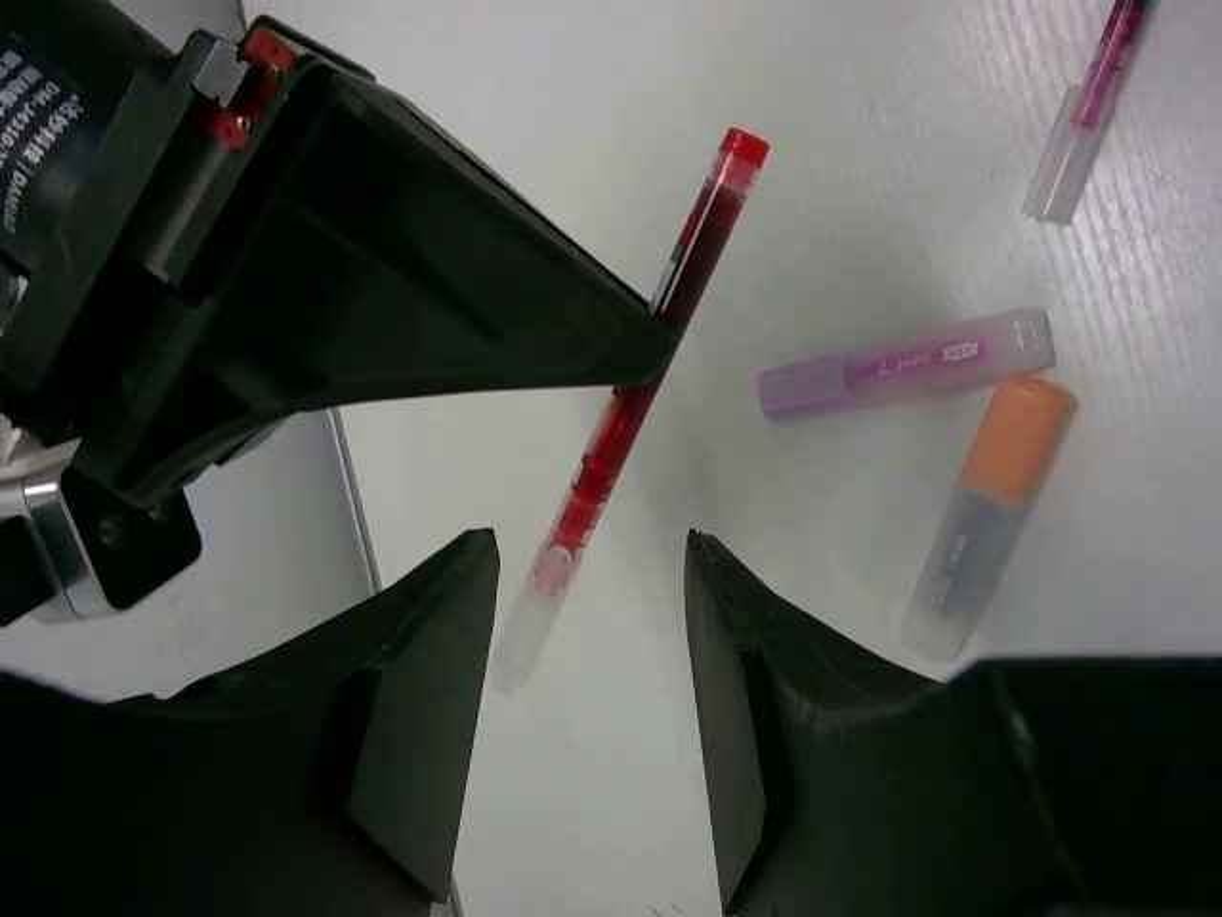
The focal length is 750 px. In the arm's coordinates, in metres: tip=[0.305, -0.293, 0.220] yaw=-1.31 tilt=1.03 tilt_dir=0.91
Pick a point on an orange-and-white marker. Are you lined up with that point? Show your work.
Orange-and-white marker: pixel (984, 512)
Where the gripper would land if lowered straight down: (960, 459)
Gap right in the picture ≈ 0.010 m
Gap up in the picture ≈ -0.019 m
Picture right, in the arm's axes = (cos(yaw), sin(yaw)) = (cos(-1.31), sin(-1.31)) = (0.258, -0.966)
Picture up, in the arm's axes = (-sin(yaw), cos(yaw)) = (0.966, 0.258)
Move = gap right × picture right + gap up × picture up = 0.010 × (0.258, -0.966) + (-0.019) × (0.966, 0.258) = (-0.016, -0.015) m
Goal = tip + move = (0.305, -0.293) + (-0.016, -0.015) = (0.289, -0.308) m
Distance to move = √((-0.016)² + (-0.015)²) = 0.022 m
Lined up (within 0.02 m)? 0.022 ≥ 0.02, so no
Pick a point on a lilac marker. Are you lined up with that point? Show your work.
Lilac marker: pixel (905, 365)
Where the gripper would land if lowered straight down: (960, 459)
Gap right in the picture ≈ -0.020 m
Gap up in the picture ≈ 0.036 m
Picture right, in the arm's axes = (cos(yaw), sin(yaw)) = (cos(-1.31), sin(-1.31)) = (0.258, -0.966)
Picture up, in the arm's axes = (-sin(yaw), cos(yaw)) = (0.966, 0.258)
Move = gap right × picture right + gap up × picture up = -0.020 × (0.258, -0.966) + 0.036 × (0.966, 0.258) = (0.030, 0.029) m
Goal = tip + move = (0.305, -0.293) + (0.030, 0.029) = (0.335, -0.264) m
Distance to move = √(0.030² + 0.029²) = 0.042 m
Lined up (within 0.02 m)? 0.042 ≥ 0.02, so no
